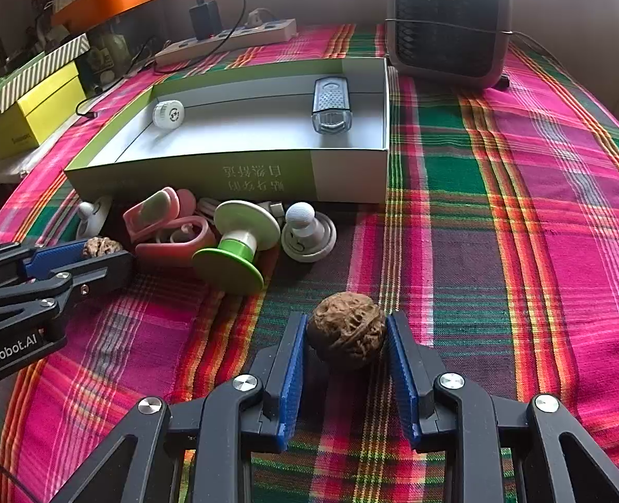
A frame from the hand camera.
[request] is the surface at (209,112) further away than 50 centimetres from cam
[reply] no
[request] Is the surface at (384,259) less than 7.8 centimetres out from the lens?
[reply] no
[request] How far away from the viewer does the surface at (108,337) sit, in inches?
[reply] 5.5
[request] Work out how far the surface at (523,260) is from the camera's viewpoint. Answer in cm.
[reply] 13.3
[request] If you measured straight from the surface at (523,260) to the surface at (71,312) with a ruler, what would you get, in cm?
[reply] 25.5
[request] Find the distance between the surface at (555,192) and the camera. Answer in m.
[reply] 0.157
